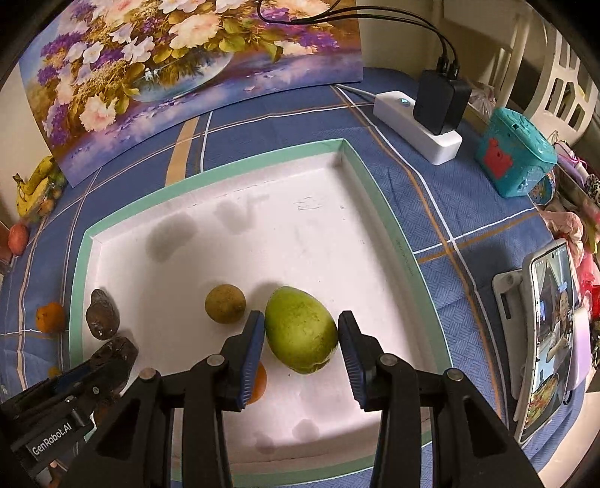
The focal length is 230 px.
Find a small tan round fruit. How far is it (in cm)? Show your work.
Location: (225, 303)
Endpoints: (225, 283), (225, 324)
Span in the image = 324 - 283 = 41 px
Physical span ~ 2.6 cm
Depth = focal length * physical span / span in the image = 230 * 2.6 / 41 = 14.6 cm
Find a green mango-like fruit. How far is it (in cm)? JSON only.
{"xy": [300, 330], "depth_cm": 10.3}
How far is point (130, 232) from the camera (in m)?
0.193
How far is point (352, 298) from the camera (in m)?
0.149
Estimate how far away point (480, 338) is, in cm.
12.6
